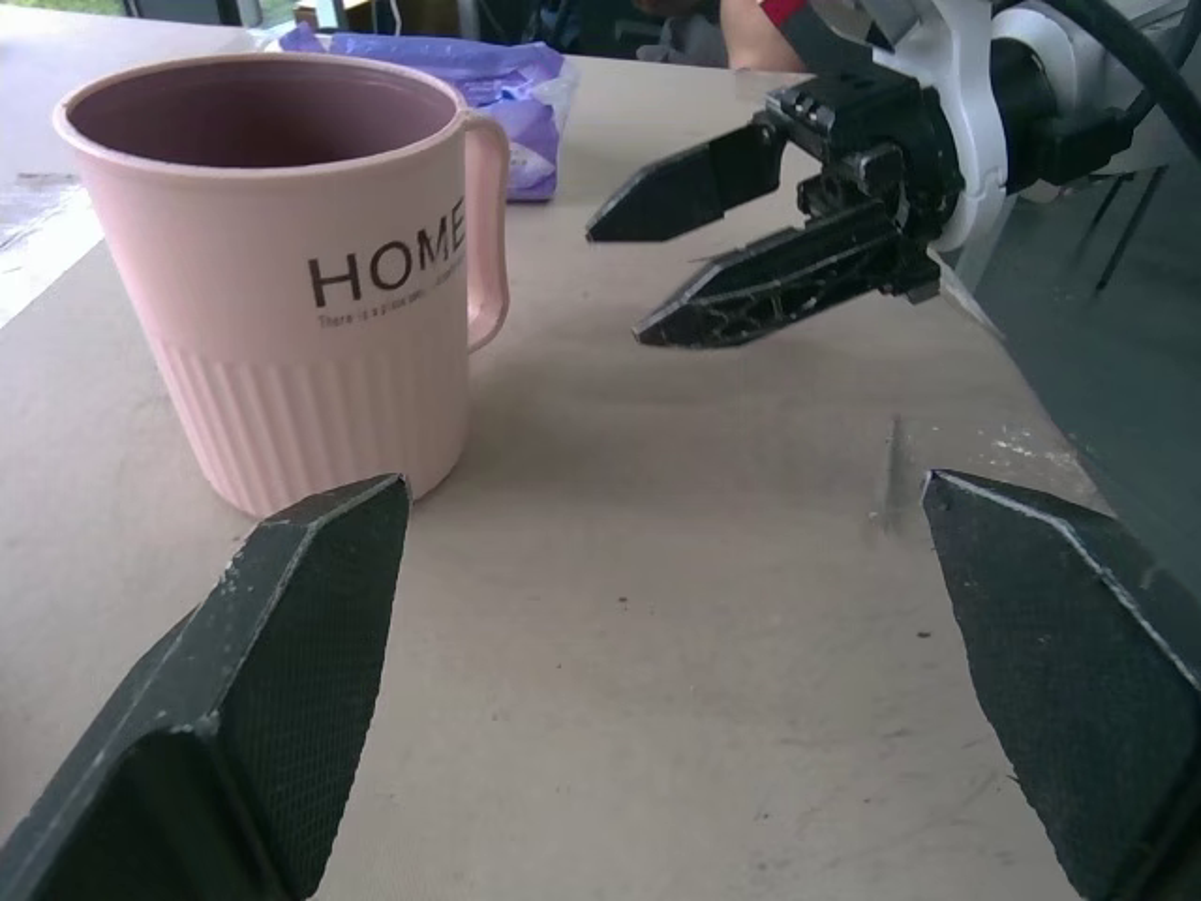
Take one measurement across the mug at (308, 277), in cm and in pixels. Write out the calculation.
True size ≈ 10.1 cm
Edge pixels: (130, 299), (503, 255)
Apparent size = sqrt((503 - 130)^2 + (299 - 255)^2) = 376 px
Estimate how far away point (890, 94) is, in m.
0.20
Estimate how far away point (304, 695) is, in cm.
6.8
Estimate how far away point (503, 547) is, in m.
0.19
